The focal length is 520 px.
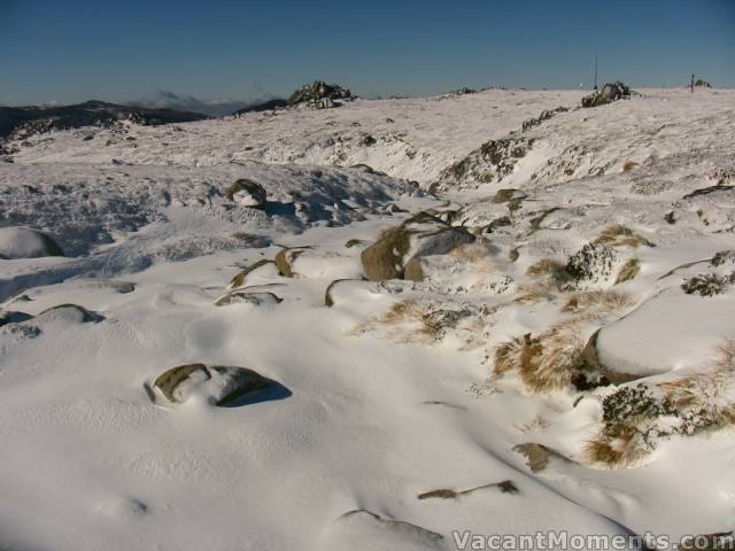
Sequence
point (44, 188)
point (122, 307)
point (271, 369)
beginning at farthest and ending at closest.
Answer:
point (44, 188)
point (122, 307)
point (271, 369)

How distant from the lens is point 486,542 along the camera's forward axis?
3.30 m

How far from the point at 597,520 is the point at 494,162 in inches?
834

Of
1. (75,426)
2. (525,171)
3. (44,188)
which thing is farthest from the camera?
(525,171)

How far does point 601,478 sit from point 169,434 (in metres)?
3.55

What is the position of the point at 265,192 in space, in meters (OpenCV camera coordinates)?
(-3.26, -2.67, 16.53)

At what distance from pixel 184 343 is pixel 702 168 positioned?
47.5 feet

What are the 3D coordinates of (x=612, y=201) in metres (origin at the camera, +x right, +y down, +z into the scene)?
(5.82, -1.76, 12.23)

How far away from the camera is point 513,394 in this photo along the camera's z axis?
5188 millimetres

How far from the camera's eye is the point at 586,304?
6047mm

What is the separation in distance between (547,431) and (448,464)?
1.07m

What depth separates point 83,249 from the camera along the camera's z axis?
471 inches

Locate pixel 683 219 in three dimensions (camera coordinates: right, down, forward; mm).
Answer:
(5433, -956, 8852)

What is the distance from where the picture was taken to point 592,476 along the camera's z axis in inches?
154

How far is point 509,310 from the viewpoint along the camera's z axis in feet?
20.7

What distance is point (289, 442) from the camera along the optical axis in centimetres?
449

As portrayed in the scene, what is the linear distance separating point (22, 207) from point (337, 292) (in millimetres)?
9861

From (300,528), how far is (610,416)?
8.77 ft

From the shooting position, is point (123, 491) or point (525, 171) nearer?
point (123, 491)

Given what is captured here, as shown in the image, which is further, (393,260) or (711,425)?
(393,260)

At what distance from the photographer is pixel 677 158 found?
629 inches

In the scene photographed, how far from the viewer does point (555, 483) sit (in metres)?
3.91

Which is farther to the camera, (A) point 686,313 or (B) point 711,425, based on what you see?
(A) point 686,313
